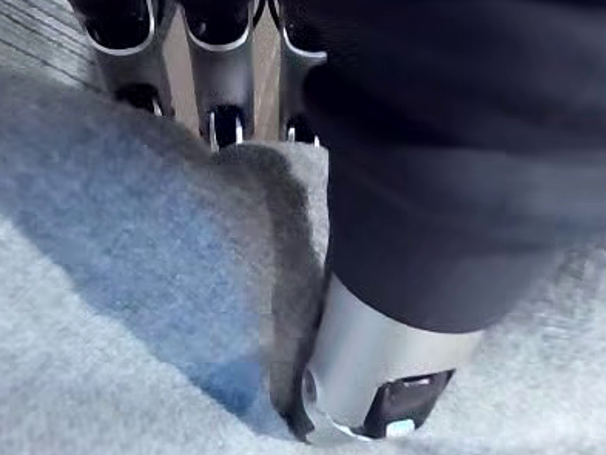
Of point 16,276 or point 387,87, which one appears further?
point 16,276

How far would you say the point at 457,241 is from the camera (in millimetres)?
65

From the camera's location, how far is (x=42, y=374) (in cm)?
8.0

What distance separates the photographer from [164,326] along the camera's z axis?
8.1 centimetres

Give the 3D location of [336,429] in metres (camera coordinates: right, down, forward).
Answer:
(0.006, 0.036, 0.086)

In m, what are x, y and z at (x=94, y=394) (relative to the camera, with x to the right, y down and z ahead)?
(-0.033, 0.027, 0.078)

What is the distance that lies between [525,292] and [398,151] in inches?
1.26

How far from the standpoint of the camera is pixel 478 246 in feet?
0.213

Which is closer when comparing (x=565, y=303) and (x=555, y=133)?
(x=555, y=133)

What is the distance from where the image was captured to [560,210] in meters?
0.062

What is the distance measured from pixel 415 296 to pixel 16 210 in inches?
2.55

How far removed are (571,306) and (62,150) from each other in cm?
9.5

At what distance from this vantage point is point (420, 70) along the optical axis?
0.184ft

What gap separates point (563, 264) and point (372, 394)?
4.4 centimetres

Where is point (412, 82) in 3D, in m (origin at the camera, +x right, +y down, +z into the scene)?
(0.014, -0.018, 0.057)

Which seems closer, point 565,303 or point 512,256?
point 512,256

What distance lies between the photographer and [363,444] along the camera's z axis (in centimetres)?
9.3

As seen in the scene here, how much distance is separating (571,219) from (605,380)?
0.041m

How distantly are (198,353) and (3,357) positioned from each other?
0.031m

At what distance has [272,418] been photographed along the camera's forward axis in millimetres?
86

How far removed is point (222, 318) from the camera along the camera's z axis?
83mm
